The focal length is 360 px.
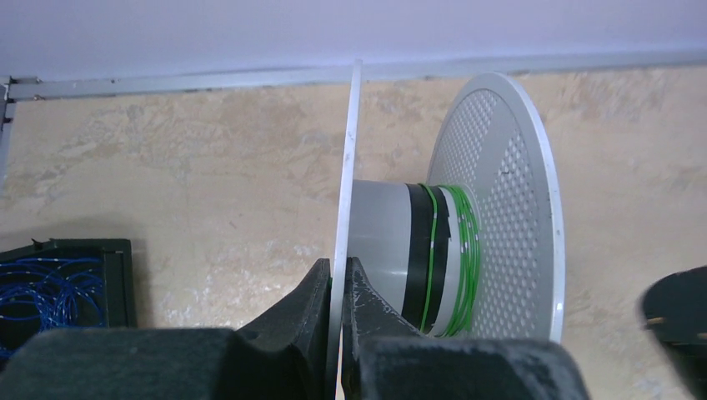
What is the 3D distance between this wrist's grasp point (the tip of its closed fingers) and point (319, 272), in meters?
0.03

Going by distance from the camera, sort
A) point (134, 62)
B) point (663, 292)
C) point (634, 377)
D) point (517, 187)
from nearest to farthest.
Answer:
point (517, 187) → point (663, 292) → point (634, 377) → point (134, 62)

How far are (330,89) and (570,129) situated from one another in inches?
13.28

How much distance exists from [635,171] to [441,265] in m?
0.47

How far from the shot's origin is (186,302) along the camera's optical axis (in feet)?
1.36

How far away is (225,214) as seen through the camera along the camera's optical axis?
44.3 centimetres

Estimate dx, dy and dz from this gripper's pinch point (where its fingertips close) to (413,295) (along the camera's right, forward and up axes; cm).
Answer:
(3.2, 1.0, -1.6)

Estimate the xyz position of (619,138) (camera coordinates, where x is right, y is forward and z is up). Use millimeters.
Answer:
(362, 493, 90)

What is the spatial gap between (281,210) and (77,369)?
42.3cm

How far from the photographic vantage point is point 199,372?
31 millimetres

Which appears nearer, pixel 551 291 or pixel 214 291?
pixel 551 291

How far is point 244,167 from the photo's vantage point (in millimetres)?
460

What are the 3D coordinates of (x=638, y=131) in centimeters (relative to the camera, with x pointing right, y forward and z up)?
(39.2, 49.7, 10.1)

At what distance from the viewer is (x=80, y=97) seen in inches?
19.44

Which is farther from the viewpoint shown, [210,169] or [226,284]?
[210,169]

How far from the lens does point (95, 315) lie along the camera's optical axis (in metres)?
0.41

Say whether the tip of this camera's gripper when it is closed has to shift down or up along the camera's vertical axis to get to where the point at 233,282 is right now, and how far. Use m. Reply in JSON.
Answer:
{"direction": "down", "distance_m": 0.069}

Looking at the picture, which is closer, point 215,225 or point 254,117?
point 215,225

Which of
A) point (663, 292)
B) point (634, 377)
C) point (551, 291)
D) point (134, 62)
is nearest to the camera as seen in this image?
point (551, 291)

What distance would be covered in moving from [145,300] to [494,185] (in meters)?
0.42

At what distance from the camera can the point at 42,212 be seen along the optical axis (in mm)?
434

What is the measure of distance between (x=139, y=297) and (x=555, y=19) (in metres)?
0.63

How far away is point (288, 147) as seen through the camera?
18.47 inches

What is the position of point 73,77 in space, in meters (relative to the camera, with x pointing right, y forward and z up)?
(-0.401, 0.498, 0.178)

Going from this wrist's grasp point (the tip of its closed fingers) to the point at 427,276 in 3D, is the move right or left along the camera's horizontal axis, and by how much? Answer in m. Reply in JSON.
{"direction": "right", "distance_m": 0.038}

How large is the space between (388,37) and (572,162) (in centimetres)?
30.0

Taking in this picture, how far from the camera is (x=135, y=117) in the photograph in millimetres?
472
